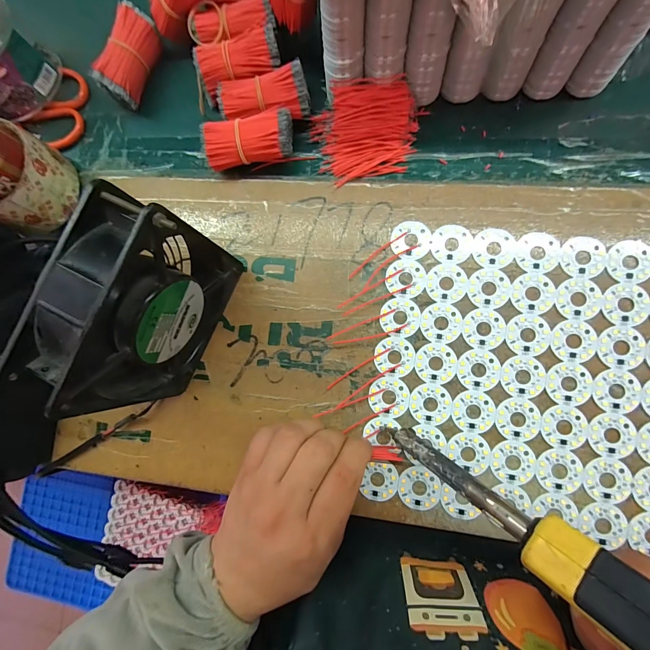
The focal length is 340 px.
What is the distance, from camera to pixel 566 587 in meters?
0.145

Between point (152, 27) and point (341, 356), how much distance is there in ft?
1.061

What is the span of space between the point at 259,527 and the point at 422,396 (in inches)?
5.54

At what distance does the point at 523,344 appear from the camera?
0.806 ft

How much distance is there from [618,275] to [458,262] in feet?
0.360

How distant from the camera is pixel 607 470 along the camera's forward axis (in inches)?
9.16

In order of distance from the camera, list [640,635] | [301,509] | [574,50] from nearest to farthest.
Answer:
[640,635]
[301,509]
[574,50]

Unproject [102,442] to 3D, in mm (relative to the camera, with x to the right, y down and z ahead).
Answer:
(-188, 100, 285)

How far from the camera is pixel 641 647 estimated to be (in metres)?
0.128

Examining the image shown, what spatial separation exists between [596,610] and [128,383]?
27.8 centimetres

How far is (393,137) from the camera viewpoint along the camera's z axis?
0.268m

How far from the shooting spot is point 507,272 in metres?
0.252

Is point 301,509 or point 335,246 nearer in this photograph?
point 301,509

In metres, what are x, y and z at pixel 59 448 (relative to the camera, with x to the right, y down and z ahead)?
(-0.227, 0.106, 0.287)

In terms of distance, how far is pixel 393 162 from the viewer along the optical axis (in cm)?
27.3

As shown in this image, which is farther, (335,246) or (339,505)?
(335,246)

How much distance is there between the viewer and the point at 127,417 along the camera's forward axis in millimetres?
277

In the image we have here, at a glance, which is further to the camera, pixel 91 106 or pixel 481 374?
pixel 91 106

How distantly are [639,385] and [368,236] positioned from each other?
218 mm

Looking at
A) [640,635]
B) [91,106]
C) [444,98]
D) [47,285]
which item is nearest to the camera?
[640,635]

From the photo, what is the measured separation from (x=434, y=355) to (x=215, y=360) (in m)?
0.175

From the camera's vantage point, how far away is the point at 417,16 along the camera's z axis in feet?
0.729

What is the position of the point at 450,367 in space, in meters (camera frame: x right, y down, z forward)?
(0.094, 0.032, 0.252)
